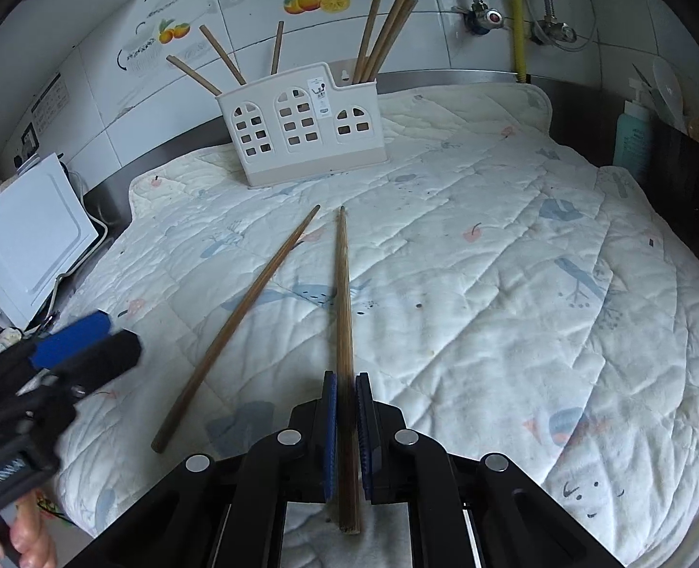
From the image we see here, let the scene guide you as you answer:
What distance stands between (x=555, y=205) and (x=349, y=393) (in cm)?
23.2

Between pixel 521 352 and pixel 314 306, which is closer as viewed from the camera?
pixel 521 352

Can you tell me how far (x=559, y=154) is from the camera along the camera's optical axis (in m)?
0.303

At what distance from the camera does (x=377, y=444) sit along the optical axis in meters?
0.074

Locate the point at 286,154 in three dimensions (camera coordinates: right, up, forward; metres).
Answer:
(-0.077, 0.163, 0.337)

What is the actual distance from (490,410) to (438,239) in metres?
0.125

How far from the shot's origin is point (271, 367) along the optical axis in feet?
0.476

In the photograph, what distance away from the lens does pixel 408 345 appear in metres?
0.138

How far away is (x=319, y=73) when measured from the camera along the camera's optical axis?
267mm

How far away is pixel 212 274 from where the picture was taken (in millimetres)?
226

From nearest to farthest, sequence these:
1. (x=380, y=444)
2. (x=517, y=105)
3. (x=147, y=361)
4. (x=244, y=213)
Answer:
(x=380, y=444) < (x=147, y=361) < (x=244, y=213) < (x=517, y=105)

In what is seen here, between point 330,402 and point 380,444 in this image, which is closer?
point 380,444

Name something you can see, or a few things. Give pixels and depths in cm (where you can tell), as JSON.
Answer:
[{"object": "holder", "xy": [305, 126], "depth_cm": 31.1}, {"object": "white appliance", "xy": [27, 250]}]

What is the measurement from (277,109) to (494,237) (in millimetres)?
275

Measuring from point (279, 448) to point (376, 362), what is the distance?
0.240ft

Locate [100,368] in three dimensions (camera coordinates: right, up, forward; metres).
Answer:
(-0.104, -0.033, 0.086)

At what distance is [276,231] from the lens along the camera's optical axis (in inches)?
10.08

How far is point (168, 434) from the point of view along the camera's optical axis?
12.0 centimetres
